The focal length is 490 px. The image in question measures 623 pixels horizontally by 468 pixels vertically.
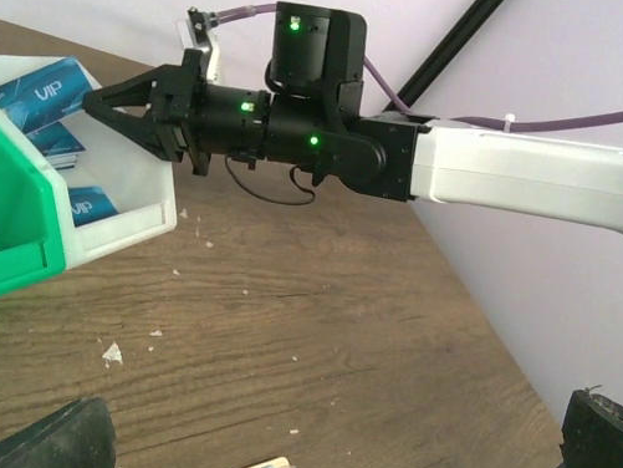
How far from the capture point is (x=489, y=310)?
847 mm

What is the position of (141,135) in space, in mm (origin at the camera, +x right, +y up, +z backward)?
(-137, 80, -401)

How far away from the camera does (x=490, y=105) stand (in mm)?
874

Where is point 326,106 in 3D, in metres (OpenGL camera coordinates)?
(0.012, 0.096, -0.372)

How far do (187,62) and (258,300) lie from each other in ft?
0.80

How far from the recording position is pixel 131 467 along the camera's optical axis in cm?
33.5

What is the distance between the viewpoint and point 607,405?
0.263 ft

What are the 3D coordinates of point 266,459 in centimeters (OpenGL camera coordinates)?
(-3.7, -18.6, -39.7)

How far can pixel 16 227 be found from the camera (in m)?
0.37

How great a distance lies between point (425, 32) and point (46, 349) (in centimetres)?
81.1

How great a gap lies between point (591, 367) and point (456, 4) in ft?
2.16

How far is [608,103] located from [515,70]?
174mm

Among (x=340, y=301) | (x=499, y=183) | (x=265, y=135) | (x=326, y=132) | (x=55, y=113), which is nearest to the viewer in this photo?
(x=499, y=183)

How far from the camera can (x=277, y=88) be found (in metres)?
0.39

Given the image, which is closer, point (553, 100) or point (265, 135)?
point (265, 135)

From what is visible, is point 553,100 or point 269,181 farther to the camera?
point 553,100

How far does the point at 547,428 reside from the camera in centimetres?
67.8

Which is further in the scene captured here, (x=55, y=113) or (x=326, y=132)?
(x=55, y=113)

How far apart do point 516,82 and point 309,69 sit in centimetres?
60.9

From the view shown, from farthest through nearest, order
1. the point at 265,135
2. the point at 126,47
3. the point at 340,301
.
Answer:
the point at 126,47 → the point at 340,301 → the point at 265,135

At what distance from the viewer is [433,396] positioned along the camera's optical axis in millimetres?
577

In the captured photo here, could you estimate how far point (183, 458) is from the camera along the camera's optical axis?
0.36 meters

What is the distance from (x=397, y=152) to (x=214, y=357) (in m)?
0.24
